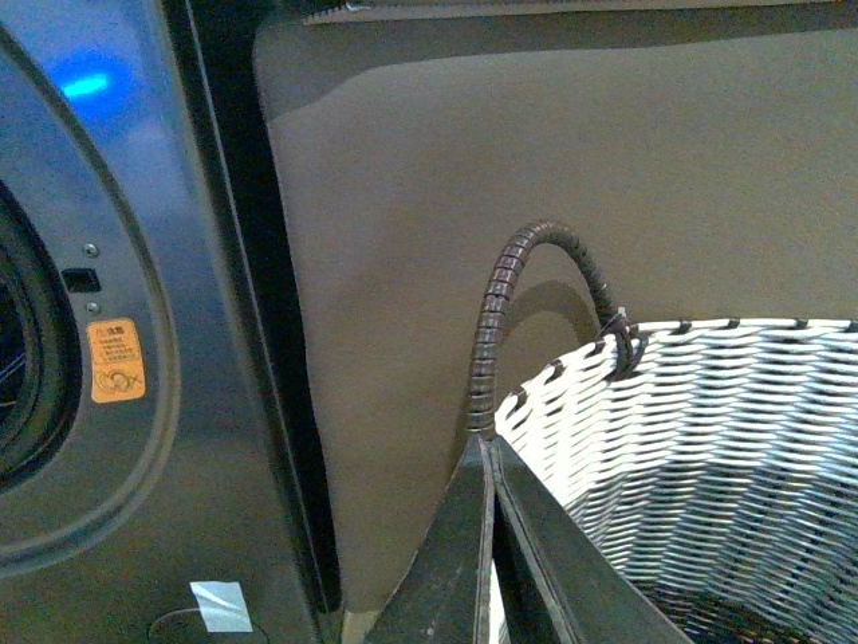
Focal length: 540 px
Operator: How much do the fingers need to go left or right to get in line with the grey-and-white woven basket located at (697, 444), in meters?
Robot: right by 0.169 meters
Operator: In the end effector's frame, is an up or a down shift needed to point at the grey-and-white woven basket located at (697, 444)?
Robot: down
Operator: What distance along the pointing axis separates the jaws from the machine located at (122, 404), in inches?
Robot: approximately 7.5 inches
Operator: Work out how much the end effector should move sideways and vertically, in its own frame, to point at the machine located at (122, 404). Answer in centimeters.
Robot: left by 20.3 centimeters and down by 14.0 centimeters
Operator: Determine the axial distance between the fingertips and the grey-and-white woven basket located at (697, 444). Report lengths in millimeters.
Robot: approximately 191 millimeters
